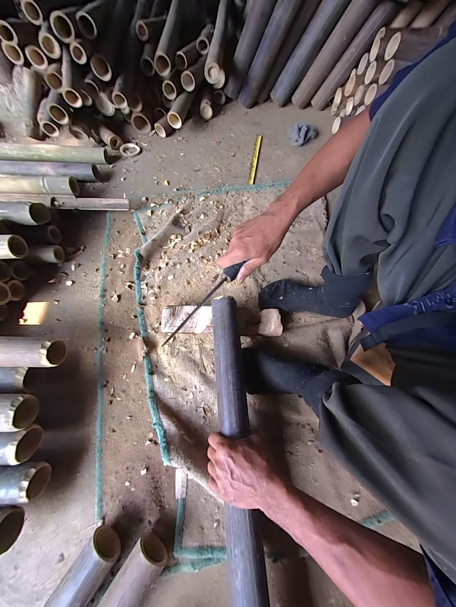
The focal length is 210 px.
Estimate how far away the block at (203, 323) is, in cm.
55.7
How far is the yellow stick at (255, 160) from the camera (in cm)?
84.3
